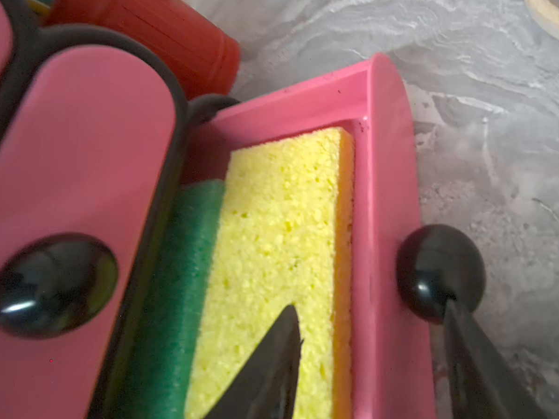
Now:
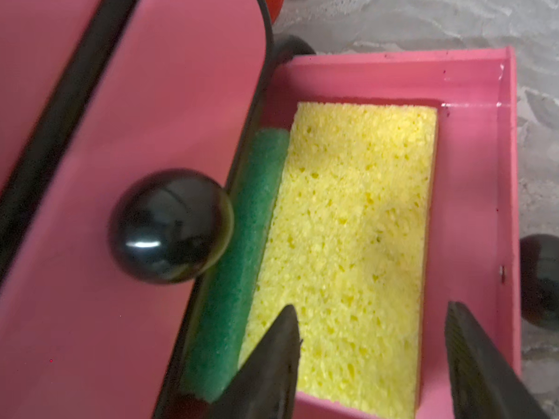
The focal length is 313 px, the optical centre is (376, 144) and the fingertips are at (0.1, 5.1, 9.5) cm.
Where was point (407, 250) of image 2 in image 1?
[319, 269]
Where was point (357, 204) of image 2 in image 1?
[278, 234]
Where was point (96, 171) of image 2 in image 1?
out of view
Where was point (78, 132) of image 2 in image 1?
out of view
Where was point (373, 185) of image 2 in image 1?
[291, 212]
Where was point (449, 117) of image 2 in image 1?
[362, 133]
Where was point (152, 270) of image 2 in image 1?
[38, 326]
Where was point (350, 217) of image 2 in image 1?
[272, 248]
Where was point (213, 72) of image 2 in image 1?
[113, 143]
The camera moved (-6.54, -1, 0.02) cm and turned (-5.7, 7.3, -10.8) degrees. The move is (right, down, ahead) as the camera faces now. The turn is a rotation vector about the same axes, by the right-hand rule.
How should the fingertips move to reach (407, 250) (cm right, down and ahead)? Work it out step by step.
In image 1: (319, 269)
Lens distortion: small
Corrected for the turn = (319, 269) rotated by (5.7, -7.3, 10.8) degrees = (259, 222)
Disparity in x = 259 - 407 = -148 px
Pixels from centre = 259 - 376 = -117 px
Depth = (focal length × move right - pixels from centre × move ahead) / disparity = (313 × (-6.54) - (-117) × 0.02) / (-148) = (-2047.02 - (-2.34)) / (-148) = -2044.68 / (-148) = 13.8 cm
Right of the camera ≈ 1.4 cm
Down from the camera ≈ 4.4 cm
Offset = (right, down, depth) - fingertips = (1.4, 4.4, 13.8) - (0.1, 5.1, 9.5) = (1.3, -0.7, 4.3) cm
Would closing now pinch that exact spot? no
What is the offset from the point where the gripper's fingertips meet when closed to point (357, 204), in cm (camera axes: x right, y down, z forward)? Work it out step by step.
In image 1: (278, 234)
Lens distortion: small
Corrected for the turn = (278, 234) rotated by (5.7, -7.3, 10.8) degrees = (222, 181)
Disparity in x = 222 - 357 = -135 px
Pixels from centre = 222 - 376 = -154 px
Depth = (focal length × move right - pixels from centre × move ahead) / disparity = (313 × (-6.54) - (-154) × 0.02) / (-135) = (-2047.02 - (-3.08)) / (-135) = -2043.94 / (-135) = 15.1 cm
Right of the camera ≈ -0.9 cm
Down from the camera ≈ 2.7 cm
Offset = (right, down, depth) - fingertips = (-0.9, 2.7, 15.1) - (0.1, 5.1, 9.5) = (-1.0, -2.4, 5.6) cm
Would closing now pinch that exact spot? no
